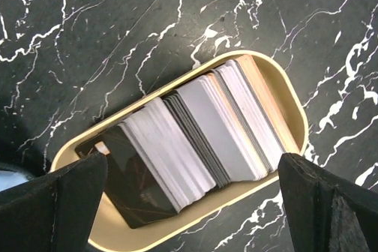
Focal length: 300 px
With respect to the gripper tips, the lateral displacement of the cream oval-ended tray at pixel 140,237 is 0.047 metres to the left.
